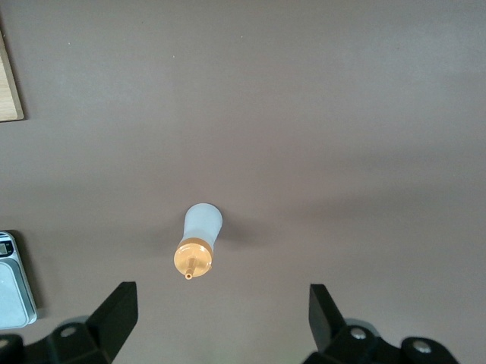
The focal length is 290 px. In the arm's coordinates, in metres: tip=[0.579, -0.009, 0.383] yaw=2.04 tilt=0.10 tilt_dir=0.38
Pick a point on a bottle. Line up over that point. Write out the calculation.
Bottle: at (199, 241)
Where the gripper would land: (238, 170)
Gap right in the image ≈ -0.055 m
Gap up in the image ≈ -0.077 m
Image right, in the arm's axes = (cos(yaw), sin(yaw)) = (cos(2.04), sin(2.04)) = (-0.452, 0.892)
Image up, in the arm's axes = (-sin(yaw), cos(yaw)) = (-0.892, -0.452)
Move = gap right * image right + gap up * image up = -0.055 * (-0.452, 0.892) + (-0.077) * (-0.892, -0.452) = (0.094, -0.014) m
Target = tip + move = (0.579, -0.009) + (0.094, -0.014) = (0.673, -0.023) m
Distance to move = sqrt(0.094^2 + (-0.014)^2) = 0.095 m
Already lined up (within 0.02 m)? 0.095 >= 0.02, so no
